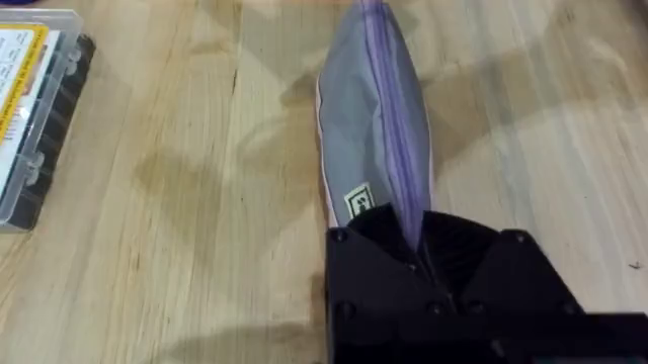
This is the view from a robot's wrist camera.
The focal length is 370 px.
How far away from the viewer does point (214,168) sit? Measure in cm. 30.5 centimetres.
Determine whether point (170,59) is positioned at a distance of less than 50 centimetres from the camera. Yes.
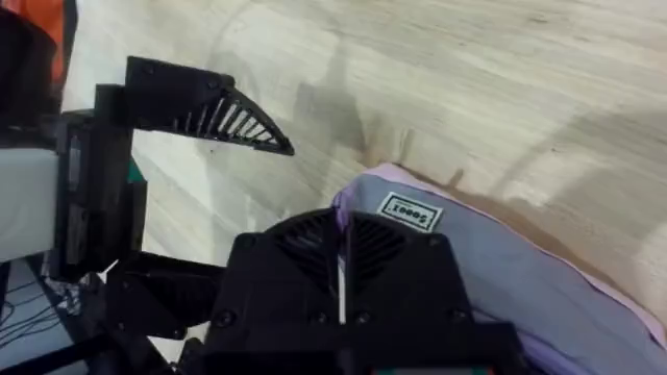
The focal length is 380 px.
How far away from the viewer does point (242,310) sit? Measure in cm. 11.8 centimetres.
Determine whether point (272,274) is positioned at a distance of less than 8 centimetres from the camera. No.
